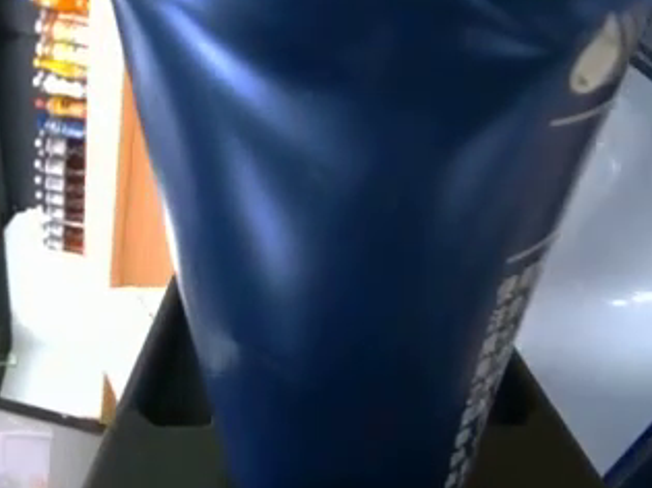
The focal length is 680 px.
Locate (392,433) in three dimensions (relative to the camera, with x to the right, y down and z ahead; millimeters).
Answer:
(6, 17, 61)

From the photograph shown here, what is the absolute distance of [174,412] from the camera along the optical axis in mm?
83

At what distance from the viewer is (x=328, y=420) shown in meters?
0.060

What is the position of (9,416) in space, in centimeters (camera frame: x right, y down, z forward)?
(-29.1, 15.9, 59.6)

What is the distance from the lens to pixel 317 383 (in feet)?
0.192

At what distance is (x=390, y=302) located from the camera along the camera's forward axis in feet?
0.180

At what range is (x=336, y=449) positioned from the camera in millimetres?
62

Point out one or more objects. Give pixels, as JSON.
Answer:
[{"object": "dark blue glossy packet", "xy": [369, 147]}]

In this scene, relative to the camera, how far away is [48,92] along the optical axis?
2030 mm

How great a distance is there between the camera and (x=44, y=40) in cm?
191.0

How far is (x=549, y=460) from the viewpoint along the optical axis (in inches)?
3.08

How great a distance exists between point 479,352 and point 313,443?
0.055ft
